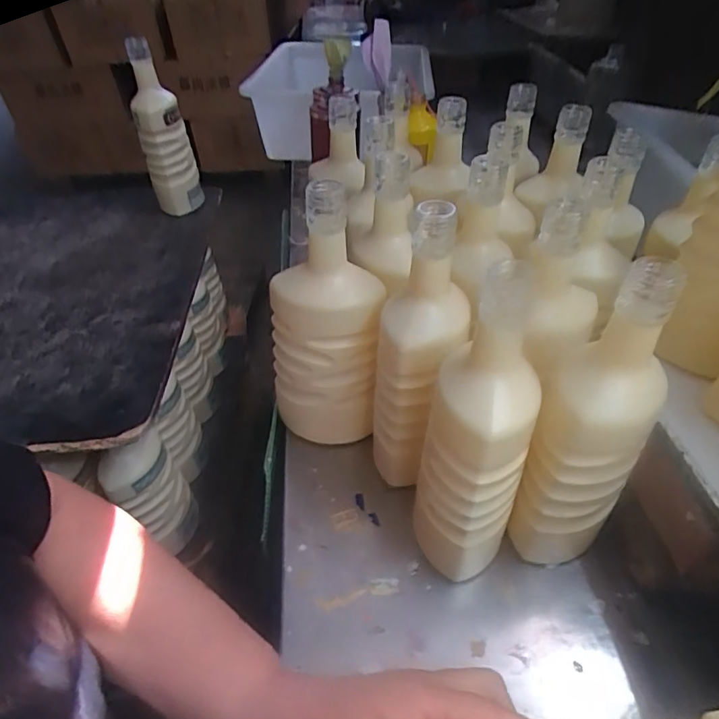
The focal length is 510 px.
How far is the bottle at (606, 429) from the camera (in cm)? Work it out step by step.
Edges: (670, 260), (526, 562)
True size ≈ 24.1 cm
Apparent size = √((670 − 526)² + (562 − 260)²) = 335 px
Distance = focal length × true size / apparent size = 510 × 24.1 / 335 = 36.7 cm
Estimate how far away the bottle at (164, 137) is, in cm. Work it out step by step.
Edges: (134, 37), (185, 214)
True size ≈ 26.3 cm
Apparent size = √((185 − 134)² + (214 − 37)²) = 184 px
Distance = focal length × true size / apparent size = 510 × 26.3 / 184 = 72.9 cm
